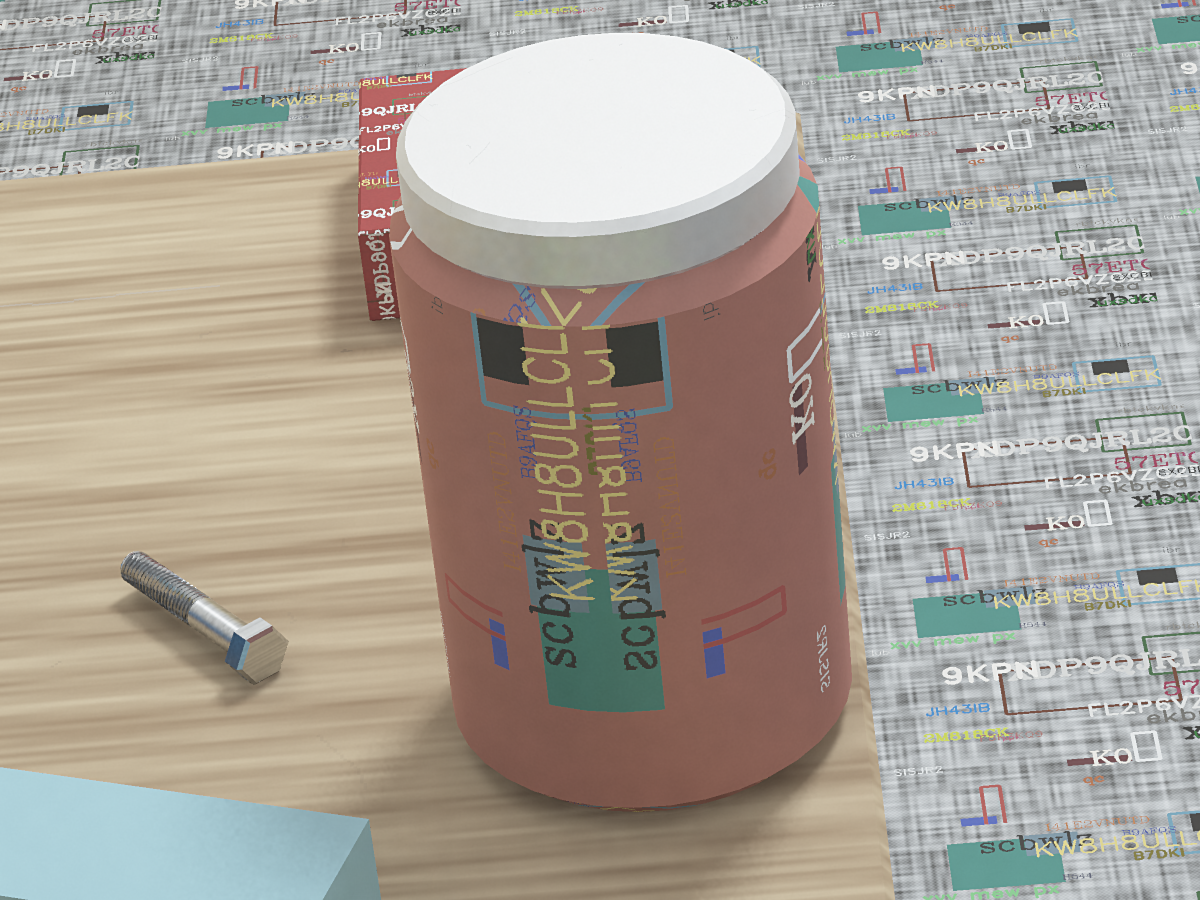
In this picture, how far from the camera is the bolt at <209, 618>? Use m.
approx. 0.93 metres

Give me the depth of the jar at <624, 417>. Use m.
approx. 0.81 metres

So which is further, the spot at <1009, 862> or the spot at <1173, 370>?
the spot at <1173, 370>

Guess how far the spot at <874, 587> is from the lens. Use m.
approx. 2.48 metres

